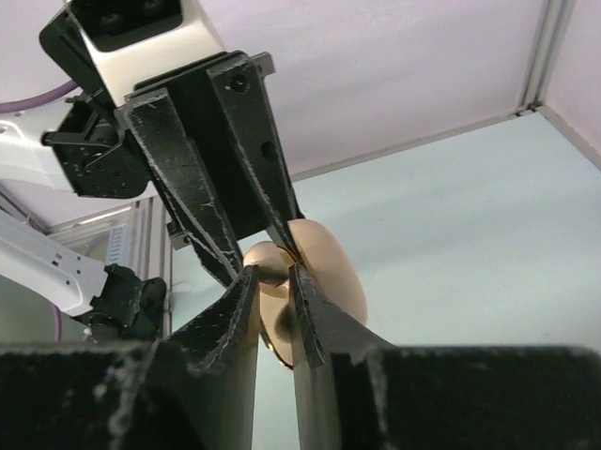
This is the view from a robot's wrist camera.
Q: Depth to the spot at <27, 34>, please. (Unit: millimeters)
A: 550 mm, roughly.
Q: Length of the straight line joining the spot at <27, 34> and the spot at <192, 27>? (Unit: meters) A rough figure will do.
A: I'd say 0.54 m.
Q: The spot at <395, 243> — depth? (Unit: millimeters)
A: 634 mm, roughly.
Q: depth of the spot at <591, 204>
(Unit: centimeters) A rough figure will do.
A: Around 61 cm.
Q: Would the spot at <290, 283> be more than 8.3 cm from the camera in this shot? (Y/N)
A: Y
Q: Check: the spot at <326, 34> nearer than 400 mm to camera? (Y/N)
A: N
